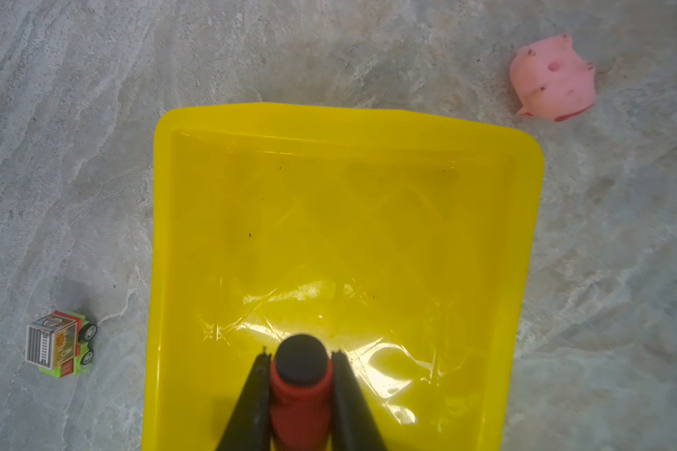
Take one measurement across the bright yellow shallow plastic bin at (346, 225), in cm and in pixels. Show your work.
True size ≈ 17.5 cm
Edges: (152, 282), (521, 297)
Size in pixels = √((521 - 152)² + (297 - 282)²) = 369 px
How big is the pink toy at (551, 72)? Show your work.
True size ≈ 4.3 cm
Edges: (545, 39), (562, 121)
Size in pixels = √((562 - 545)² + (121 - 39)²) = 84 px
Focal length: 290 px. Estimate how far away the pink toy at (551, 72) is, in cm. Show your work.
Depth = focal length · true size / size in pixels = 290 · 4.3 / 84 = 14.8 cm
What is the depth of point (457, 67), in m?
0.190
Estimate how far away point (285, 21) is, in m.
0.210
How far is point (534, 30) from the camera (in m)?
0.181
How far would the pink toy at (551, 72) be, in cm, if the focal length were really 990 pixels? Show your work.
Depth = focal length · true size / size in pixels = 990 · 4.3 / 84 = 50.7 cm
